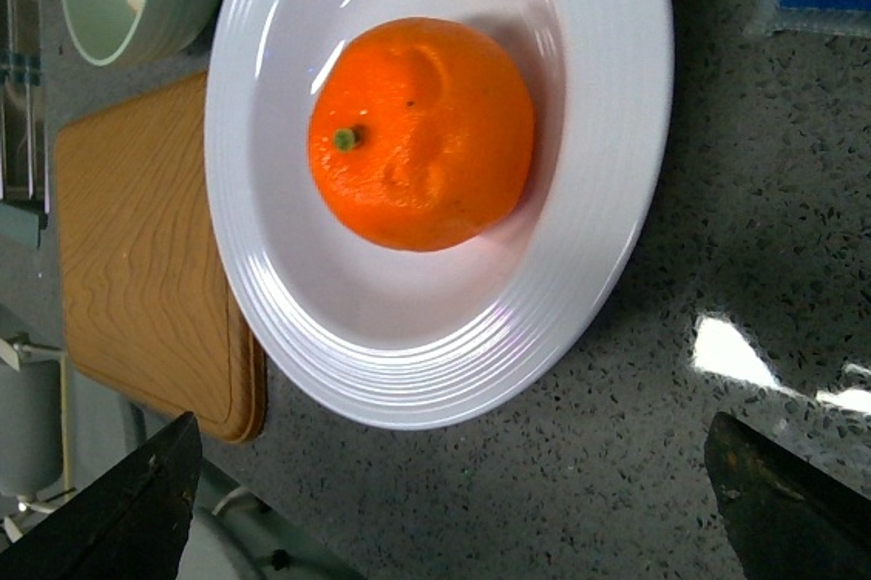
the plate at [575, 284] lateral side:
right
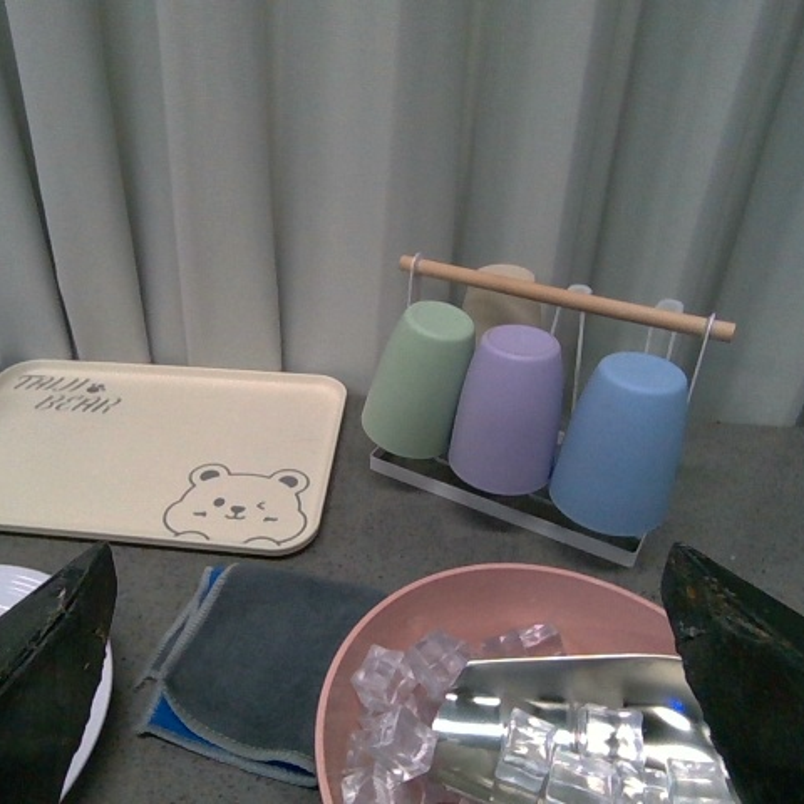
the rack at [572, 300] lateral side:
right
